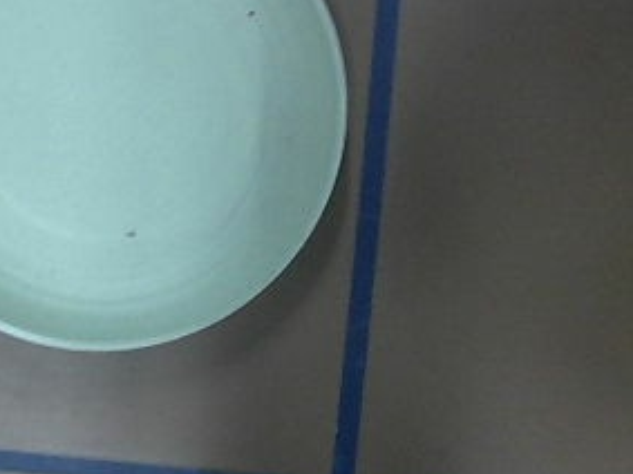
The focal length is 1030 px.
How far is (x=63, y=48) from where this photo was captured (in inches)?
16.89

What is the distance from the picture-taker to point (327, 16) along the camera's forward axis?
0.418 meters

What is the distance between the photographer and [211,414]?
0.447 m

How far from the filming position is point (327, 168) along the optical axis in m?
0.427

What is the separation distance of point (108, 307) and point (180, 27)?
123 millimetres

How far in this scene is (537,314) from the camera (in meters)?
0.463

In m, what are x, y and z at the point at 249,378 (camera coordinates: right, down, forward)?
(-0.029, 0.062, 0.448)

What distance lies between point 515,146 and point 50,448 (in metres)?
0.239

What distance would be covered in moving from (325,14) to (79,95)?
108 mm

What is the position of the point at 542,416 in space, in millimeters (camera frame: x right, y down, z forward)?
(97, 78, 465)

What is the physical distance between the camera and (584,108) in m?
0.461

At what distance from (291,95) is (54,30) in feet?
0.341

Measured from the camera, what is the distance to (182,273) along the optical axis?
43.8 centimetres

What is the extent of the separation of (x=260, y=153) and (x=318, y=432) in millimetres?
124

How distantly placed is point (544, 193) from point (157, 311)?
17.4 centimetres

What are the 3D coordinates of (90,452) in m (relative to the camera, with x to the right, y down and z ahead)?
(-0.098, 0.094, 0.441)

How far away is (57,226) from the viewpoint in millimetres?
433

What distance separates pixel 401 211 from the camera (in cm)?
45.3
